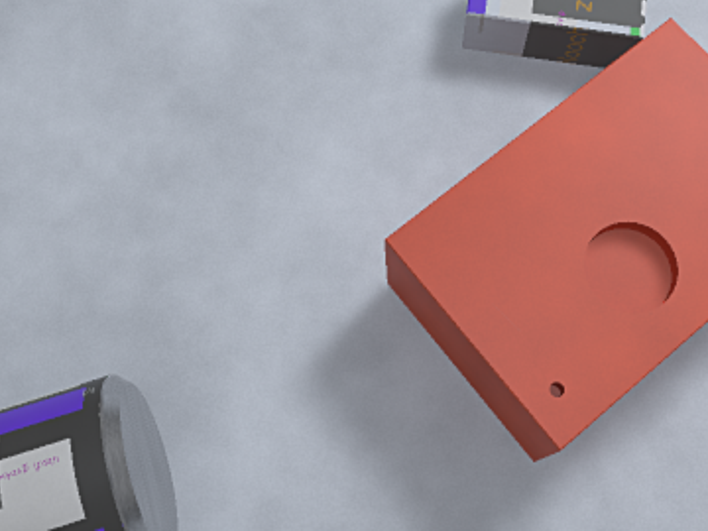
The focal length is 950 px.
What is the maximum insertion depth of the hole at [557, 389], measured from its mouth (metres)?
0.009m.
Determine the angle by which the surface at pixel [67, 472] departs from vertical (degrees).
87°.
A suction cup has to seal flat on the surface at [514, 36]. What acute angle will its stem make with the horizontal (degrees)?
0°.
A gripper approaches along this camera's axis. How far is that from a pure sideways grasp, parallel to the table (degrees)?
75°.
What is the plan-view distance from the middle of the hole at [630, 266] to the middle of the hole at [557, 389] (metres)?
0.047m.
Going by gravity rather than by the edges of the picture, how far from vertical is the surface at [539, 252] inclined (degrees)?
90°.
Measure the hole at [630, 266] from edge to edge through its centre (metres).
0.031m.
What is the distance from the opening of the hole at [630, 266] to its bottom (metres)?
0.008m.
